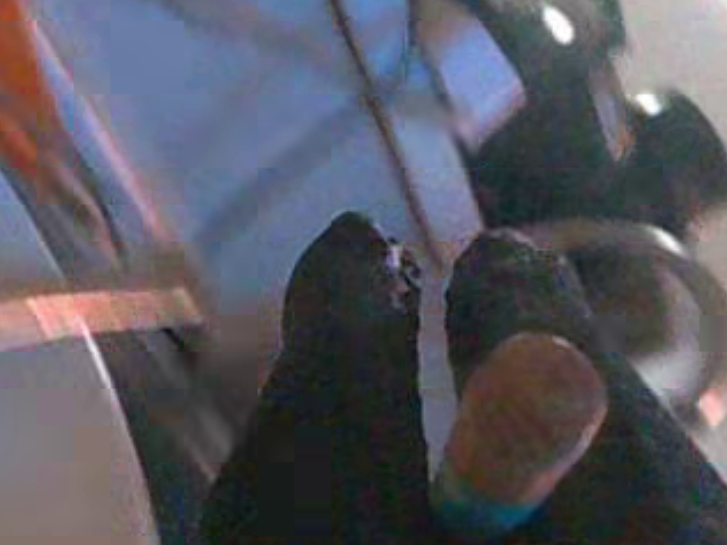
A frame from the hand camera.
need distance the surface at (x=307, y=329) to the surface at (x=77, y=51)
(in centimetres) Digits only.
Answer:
45.2
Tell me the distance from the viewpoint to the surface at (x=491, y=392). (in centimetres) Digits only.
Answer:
6.8
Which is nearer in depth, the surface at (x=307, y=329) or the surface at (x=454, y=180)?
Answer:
surface at (x=307, y=329)
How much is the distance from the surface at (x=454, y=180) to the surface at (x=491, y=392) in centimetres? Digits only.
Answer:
54.7
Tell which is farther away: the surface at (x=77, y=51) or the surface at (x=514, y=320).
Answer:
surface at (x=77, y=51)
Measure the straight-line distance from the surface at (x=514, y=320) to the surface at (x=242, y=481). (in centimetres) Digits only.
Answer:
2.7
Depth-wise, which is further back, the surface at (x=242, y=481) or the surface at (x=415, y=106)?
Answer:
surface at (x=415, y=106)
